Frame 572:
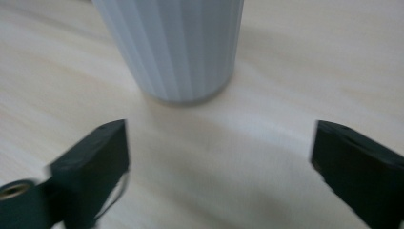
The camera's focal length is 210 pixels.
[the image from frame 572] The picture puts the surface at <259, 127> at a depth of 14.8 cm.
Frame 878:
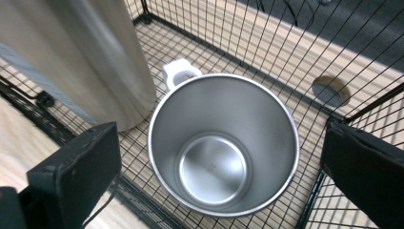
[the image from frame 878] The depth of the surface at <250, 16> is 33.3 cm.
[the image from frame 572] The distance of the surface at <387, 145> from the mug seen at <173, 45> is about 15.3 cm.
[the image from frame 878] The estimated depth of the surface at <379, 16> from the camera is 130.0 cm.
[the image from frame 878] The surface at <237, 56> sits 29.2 cm from the camera.
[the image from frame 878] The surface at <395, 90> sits 18.0 cm from the camera.
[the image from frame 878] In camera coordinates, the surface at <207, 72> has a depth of 27.9 cm.
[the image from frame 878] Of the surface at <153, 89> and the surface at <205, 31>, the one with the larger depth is the surface at <205, 31>.
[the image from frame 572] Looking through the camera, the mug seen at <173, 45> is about 10.7 cm away.
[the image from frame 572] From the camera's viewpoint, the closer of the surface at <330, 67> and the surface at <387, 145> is the surface at <387, 145>.
